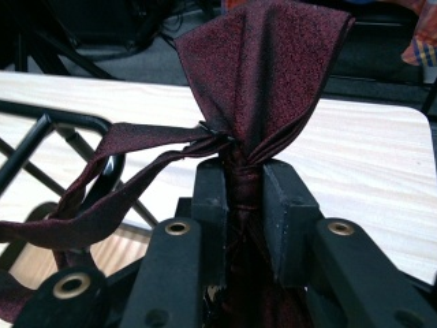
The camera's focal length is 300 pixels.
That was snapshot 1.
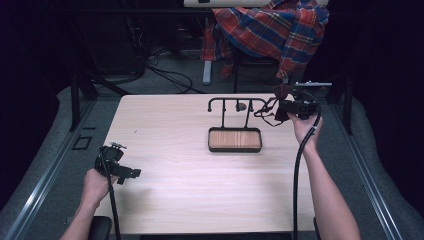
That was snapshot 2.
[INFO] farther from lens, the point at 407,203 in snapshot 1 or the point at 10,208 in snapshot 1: The point at 10,208 in snapshot 1.
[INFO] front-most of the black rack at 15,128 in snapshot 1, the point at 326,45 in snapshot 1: The point at 326,45 in snapshot 1.
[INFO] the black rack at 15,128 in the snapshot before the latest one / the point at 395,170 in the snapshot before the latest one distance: 508 millimetres.
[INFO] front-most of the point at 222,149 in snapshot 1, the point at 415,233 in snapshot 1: The point at 222,149 in snapshot 1.
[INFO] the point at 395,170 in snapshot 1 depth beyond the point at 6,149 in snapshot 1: 101 millimetres.
